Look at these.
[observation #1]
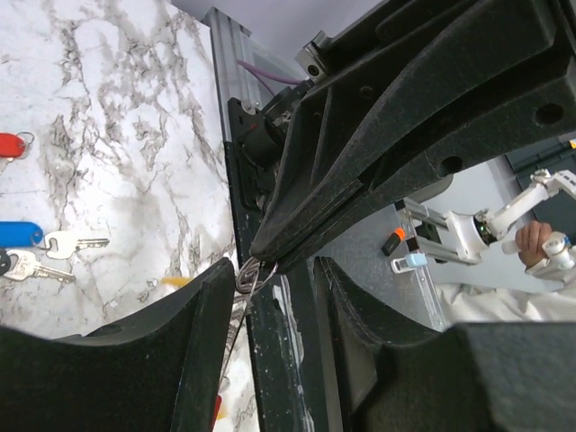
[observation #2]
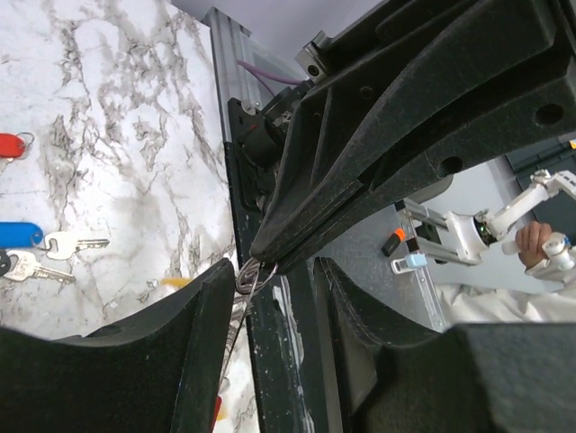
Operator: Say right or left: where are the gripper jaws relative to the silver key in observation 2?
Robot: right
